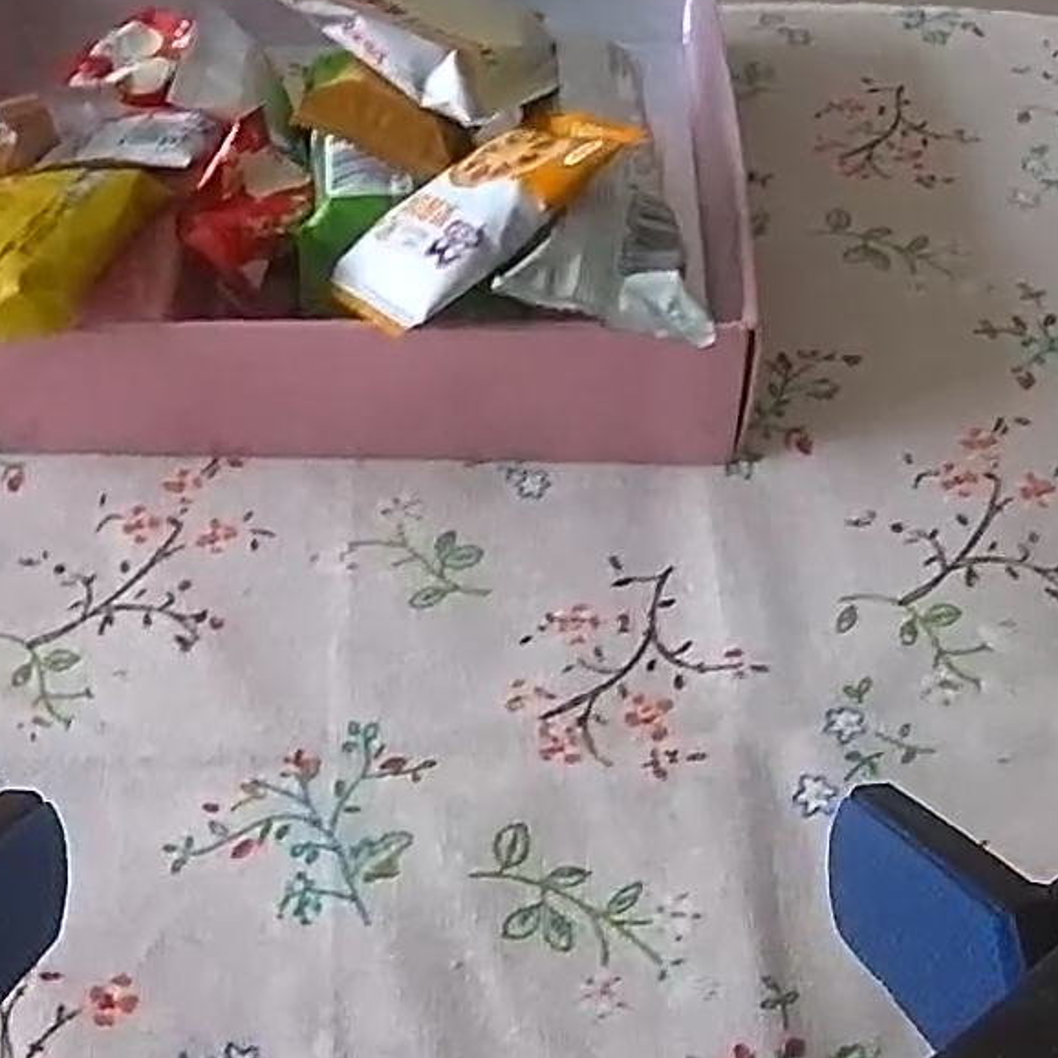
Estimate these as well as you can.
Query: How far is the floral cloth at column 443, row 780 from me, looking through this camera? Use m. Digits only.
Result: 0.276
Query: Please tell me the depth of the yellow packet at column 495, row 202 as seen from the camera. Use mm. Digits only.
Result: 295
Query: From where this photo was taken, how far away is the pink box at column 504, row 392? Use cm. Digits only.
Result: 31.4
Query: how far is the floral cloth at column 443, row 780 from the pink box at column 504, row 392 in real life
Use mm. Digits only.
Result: 91
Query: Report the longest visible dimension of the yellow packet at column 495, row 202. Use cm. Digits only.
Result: 7.4
